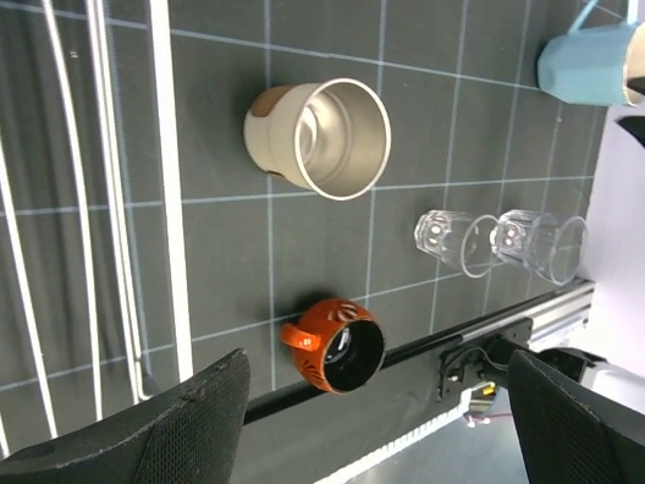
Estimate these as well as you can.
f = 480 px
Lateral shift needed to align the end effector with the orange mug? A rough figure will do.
left 28 millimeters

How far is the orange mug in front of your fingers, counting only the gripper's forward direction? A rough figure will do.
about 174 millimeters

